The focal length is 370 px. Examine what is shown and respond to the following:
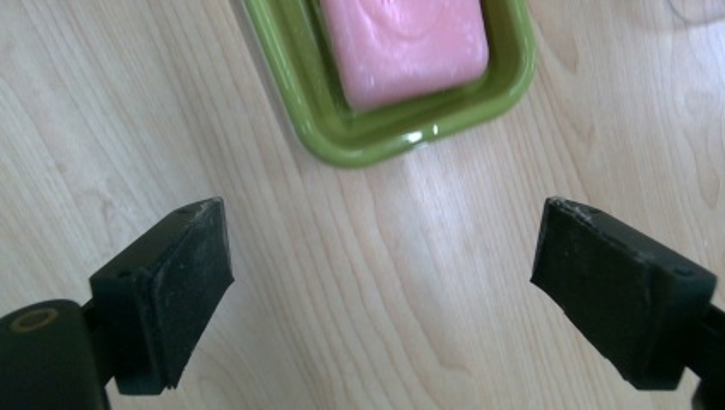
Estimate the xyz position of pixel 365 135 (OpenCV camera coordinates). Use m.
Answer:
(0.001, -0.026, 0.139)

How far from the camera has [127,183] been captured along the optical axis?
0.16m

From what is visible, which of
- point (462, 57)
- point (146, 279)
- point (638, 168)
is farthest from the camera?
point (638, 168)

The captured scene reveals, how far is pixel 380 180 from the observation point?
0.17 meters

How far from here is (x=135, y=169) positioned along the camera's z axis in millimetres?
162

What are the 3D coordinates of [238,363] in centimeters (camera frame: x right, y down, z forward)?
(-6.1, 7.8, 18.2)

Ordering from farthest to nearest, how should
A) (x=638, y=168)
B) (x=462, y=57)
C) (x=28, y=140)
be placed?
(x=638, y=168) > (x=28, y=140) > (x=462, y=57)

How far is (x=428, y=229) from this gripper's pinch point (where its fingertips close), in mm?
69

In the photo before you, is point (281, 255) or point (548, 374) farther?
point (548, 374)

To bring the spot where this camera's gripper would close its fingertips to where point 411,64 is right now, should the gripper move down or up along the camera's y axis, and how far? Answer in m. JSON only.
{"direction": "up", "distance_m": 0.054}

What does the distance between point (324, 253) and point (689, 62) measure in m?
0.19

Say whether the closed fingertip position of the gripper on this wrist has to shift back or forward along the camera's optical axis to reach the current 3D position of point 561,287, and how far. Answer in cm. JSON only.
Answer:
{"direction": "back", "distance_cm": 2.5}

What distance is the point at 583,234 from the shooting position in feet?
0.26

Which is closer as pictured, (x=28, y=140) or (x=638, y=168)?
(x=28, y=140)

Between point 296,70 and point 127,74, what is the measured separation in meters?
0.08

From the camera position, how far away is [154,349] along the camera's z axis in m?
0.06

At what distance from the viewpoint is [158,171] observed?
0.16 meters

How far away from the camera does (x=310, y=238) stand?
0.17 metres

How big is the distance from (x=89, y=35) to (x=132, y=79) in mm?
23

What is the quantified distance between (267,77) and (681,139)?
0.652 ft

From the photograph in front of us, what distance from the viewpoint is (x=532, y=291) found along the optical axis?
7.36 inches

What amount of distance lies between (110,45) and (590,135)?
8.53 inches

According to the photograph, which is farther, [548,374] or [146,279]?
[548,374]

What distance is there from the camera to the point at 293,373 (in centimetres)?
18.5

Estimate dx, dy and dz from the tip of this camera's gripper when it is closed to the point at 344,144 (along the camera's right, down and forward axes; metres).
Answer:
(-0.015, -0.028, 0.022)

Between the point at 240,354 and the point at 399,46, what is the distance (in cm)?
15.6

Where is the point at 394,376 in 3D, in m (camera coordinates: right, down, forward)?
(0.016, 0.088, 0.189)
